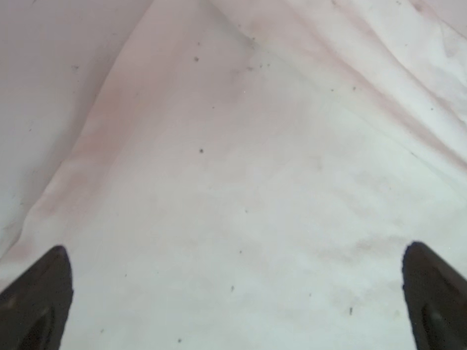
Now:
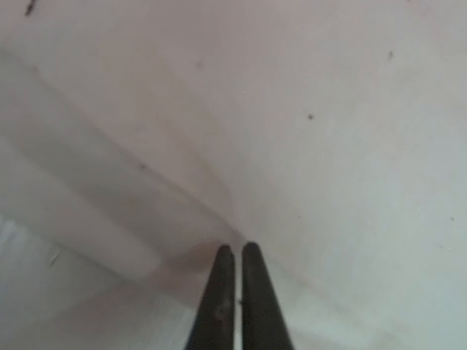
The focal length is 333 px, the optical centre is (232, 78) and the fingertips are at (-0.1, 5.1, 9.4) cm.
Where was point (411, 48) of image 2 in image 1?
[246, 283]
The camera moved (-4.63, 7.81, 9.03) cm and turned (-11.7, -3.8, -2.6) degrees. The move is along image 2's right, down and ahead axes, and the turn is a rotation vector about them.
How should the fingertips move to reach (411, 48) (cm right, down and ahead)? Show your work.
In image 1: (246, 283)
Lens distortion: small
With the camera's turn undone = (246, 283) rotated by (11.7, 3.8, 2.6) degrees = (259, 200)
Parallax in x = 259 - 411 = -152 px
Pixels from centre = 259 - 232 = 27 px
Depth = (focal length × move right - pixels from centre × move ahead) / parallax = (333 × (-4.63) - 27 × 9.03) / (-152) = (-1541.79 - 243.81) / (-152) = -1785.6 / (-152) = 11.7 cm
Right of the camera = (x - centre x) × depth / focal length = (411 - 232) × 11.7 / 333 = 6.3 cm
Down from the camera = (y - centre y) × depth / focal length = (48 - 78) × 11.7 / 333 = -1.1 cm
From the fingertips = (right, down, depth) - fingertips = (6.3, -1.1, 11.7) - (-0.1, 5.1, 9.4) = (6.4, -6.2, 2.3) cm
Is that point where the fingertips would close? no
